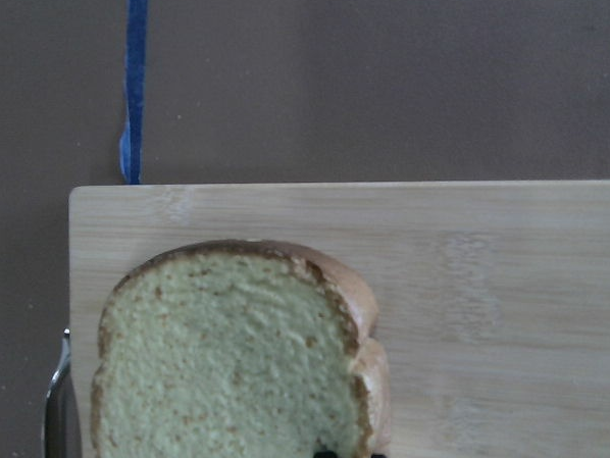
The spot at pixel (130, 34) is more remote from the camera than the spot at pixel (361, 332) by 7.7 cm.
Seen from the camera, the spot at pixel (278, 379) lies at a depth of 13.9 cm.
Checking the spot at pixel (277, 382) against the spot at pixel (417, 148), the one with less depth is the spot at pixel (277, 382).
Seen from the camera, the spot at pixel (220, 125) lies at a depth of 20.3 cm.
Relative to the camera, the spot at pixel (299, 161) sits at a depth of 19.5 cm.
